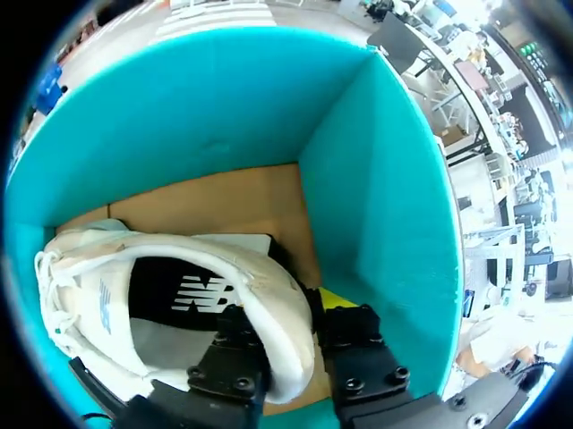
* **depth of the box wall at [375, 178]:** 3.3 in
* **distance to point [286, 232] minus distance to point [365, 166]:** 3.2 in
* **spatial distance the shoe at [179, 296] to the box wall at [375, 178]:** 5.6 in
* **closer to viewer point [226, 156] vs the shoe at [179, 296]:** the shoe at [179, 296]
